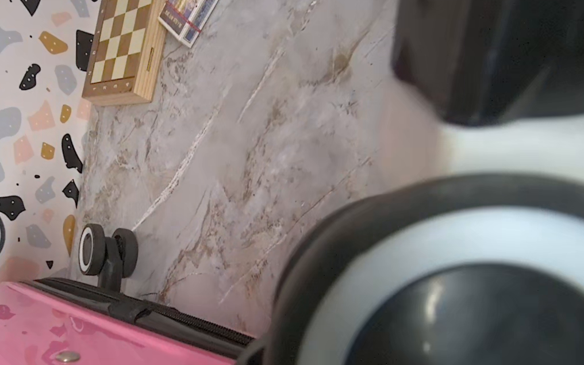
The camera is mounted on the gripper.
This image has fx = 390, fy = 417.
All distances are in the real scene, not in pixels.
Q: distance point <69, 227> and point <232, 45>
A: 0.343 meters
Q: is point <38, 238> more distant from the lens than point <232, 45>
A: Yep
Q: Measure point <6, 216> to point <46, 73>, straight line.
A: 0.204 meters
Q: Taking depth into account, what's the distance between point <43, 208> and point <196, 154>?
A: 0.284 meters
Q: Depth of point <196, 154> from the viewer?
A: 0.385 meters
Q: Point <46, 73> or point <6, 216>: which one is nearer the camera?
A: Point <6, 216>
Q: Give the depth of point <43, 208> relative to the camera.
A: 0.491 meters
